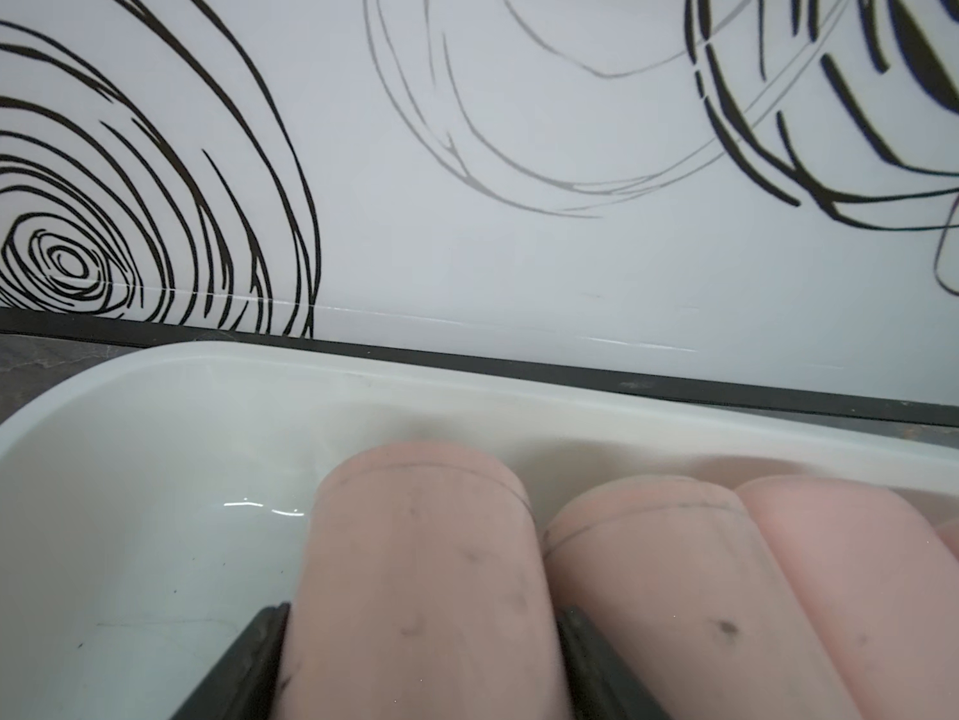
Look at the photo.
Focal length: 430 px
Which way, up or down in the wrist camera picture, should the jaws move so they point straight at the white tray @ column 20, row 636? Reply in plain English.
From the wrist cam's viewpoint, getting the tool on the white tray means going down.
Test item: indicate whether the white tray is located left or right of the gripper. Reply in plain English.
The side of the gripper that the white tray is on is the left.
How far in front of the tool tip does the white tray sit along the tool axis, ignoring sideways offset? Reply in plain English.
The forward distance from the fingertips along the gripper's axis to the white tray is 0.013 m.
